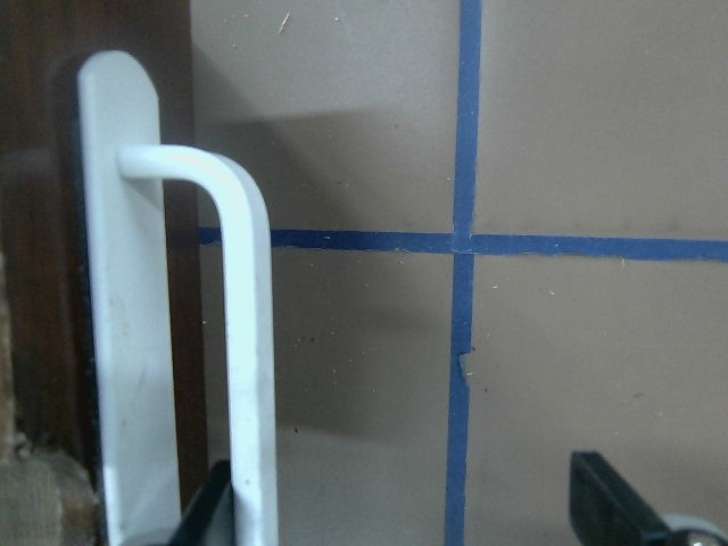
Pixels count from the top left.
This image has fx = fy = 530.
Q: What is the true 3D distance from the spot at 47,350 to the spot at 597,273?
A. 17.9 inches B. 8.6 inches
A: B
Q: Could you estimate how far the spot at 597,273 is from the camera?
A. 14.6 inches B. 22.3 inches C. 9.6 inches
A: C
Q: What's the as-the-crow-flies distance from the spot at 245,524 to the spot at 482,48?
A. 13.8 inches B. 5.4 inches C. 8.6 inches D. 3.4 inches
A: C
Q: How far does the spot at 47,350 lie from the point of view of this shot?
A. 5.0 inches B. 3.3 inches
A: A
